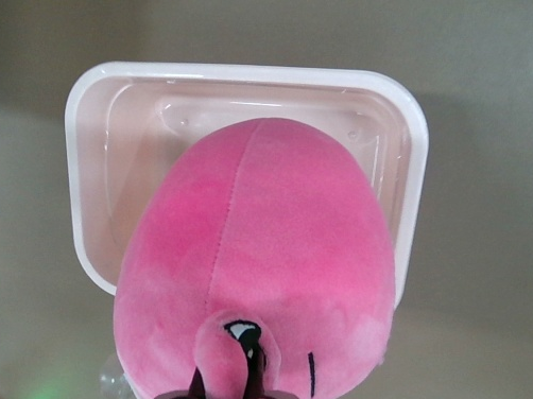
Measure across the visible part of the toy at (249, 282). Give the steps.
Physical span ≈ 14.1 cm
Endpoints: (126, 370), (373, 195)
Span in pixels = √((373 - 126)² + (370 - 195)²) = 303 px
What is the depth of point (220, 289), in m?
0.154
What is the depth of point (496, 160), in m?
0.435
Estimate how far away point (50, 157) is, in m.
0.571
